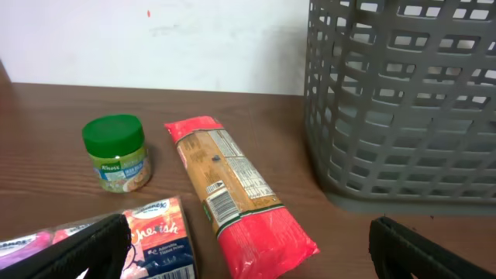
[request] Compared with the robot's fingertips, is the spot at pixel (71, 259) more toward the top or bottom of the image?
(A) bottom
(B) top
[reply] (A) bottom
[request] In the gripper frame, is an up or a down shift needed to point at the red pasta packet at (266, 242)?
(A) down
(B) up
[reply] (A) down
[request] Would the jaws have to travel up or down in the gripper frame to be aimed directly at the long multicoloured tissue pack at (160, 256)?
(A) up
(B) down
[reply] (B) down
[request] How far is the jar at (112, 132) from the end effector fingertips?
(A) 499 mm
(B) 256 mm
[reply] (B) 256 mm
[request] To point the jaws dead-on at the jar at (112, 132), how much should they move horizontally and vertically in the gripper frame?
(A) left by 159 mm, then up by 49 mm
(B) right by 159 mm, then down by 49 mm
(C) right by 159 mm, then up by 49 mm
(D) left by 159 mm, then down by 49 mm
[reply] (D) left by 159 mm, then down by 49 mm
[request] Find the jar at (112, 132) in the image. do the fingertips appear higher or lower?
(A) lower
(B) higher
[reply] (A) lower
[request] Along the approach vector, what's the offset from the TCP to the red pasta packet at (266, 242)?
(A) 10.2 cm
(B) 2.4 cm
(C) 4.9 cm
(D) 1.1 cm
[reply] (A) 10.2 cm
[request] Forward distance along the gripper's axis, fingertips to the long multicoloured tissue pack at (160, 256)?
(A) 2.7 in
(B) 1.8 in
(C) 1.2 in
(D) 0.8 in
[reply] (A) 2.7 in
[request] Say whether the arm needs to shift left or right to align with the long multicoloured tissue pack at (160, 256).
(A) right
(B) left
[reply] (B) left
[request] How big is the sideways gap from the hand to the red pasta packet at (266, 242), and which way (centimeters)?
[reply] Right by 1.6 cm.
